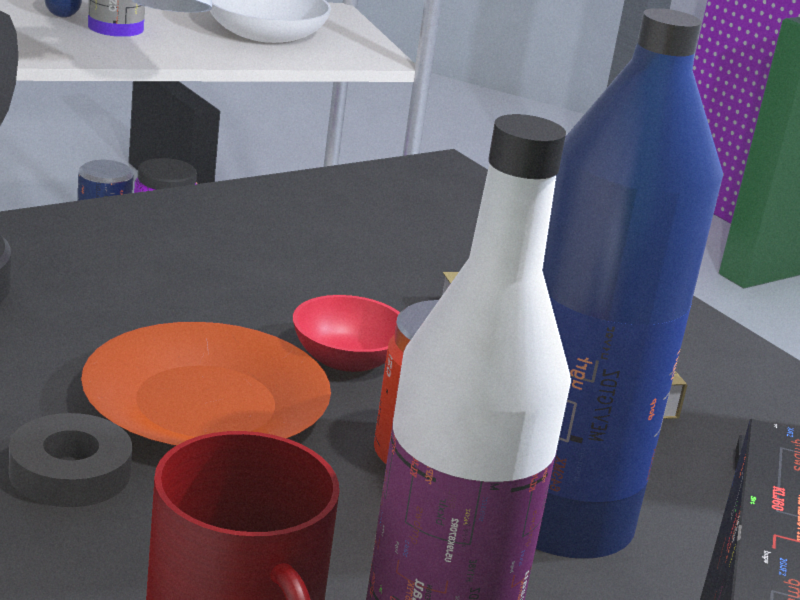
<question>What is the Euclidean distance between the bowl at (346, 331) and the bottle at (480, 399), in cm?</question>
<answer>~43 cm</answer>
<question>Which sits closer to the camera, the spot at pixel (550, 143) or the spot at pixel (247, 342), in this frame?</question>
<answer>the spot at pixel (550, 143)</answer>
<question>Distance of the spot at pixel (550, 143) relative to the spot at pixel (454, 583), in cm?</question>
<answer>~21 cm</answer>
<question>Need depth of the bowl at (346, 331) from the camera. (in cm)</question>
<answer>~107 cm</answer>
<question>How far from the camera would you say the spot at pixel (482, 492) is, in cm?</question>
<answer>~66 cm</answer>
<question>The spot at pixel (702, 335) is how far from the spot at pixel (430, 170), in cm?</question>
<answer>~34 cm</answer>
